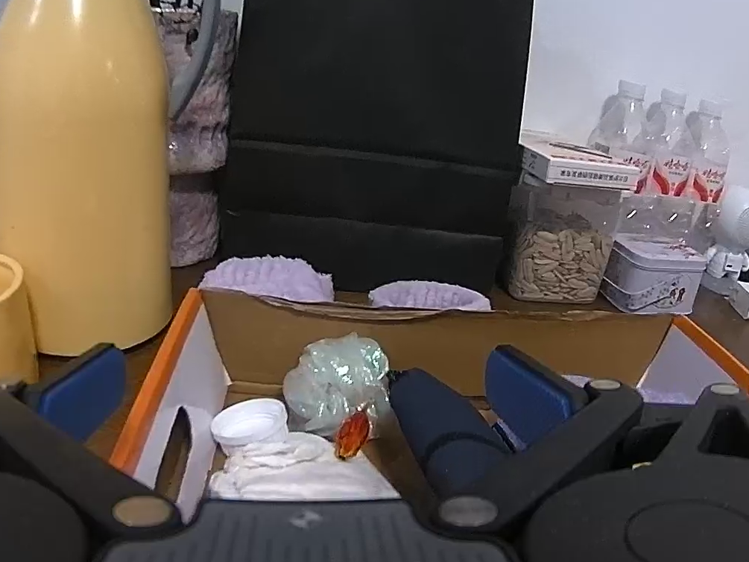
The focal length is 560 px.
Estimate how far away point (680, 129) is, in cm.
53.4
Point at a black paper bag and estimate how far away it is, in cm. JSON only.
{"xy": [381, 98], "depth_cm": 46.7}
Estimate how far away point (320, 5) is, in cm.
45.0
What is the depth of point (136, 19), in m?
0.34
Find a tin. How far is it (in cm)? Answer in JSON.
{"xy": [653, 285], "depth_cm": 47.4}
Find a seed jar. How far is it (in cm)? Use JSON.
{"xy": [560, 251], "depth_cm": 48.5}
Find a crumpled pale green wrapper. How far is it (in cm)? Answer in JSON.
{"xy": [339, 378], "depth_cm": 28.5}
